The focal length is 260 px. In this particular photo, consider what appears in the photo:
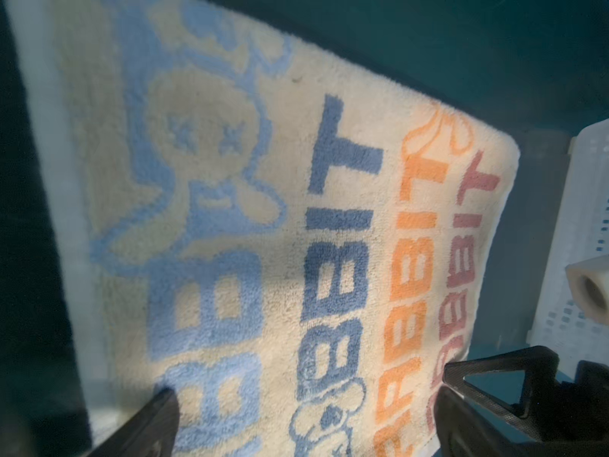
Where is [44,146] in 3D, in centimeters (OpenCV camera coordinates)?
(-6.8, -2.0, 6.8)

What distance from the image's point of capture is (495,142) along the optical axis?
0.589ft

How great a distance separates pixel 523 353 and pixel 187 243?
0.807ft

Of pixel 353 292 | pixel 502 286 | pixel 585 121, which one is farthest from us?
pixel 585 121

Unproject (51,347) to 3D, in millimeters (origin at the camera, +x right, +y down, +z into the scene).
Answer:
(-75, 33, 75)

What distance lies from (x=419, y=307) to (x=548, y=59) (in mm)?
252

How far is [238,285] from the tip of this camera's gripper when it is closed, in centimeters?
4.2

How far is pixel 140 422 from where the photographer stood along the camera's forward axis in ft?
0.243

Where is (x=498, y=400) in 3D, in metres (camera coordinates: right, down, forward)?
(0.153, 0.127, 0.196)

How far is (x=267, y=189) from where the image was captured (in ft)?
0.326

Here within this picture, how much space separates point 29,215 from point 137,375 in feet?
0.182

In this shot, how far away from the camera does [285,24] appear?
0.099m

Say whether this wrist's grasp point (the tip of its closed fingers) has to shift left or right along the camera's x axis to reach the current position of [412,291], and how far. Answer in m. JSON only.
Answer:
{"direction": "right", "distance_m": 0.069}

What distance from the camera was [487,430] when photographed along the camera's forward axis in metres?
0.068

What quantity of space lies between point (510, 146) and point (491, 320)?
0.170 meters

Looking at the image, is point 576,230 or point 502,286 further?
point 576,230

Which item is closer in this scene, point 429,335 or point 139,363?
point 139,363

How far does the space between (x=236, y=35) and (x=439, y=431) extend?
0.145 meters

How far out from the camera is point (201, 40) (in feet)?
0.268

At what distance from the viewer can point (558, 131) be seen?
0.281m

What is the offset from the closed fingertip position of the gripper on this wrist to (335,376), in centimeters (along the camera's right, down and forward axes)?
(1.7, 2.2, 4.5)

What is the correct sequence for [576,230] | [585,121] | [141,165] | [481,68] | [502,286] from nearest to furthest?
[141,165] < [481,68] < [502,286] < [576,230] < [585,121]

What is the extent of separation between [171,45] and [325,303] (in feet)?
0.357

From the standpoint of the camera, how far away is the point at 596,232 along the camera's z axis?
282 millimetres

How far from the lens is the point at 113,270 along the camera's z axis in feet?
0.258

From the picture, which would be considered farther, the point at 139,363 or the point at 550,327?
the point at 550,327

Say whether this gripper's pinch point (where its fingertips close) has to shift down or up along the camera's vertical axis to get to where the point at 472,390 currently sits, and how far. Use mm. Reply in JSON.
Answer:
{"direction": "down", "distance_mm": 66}
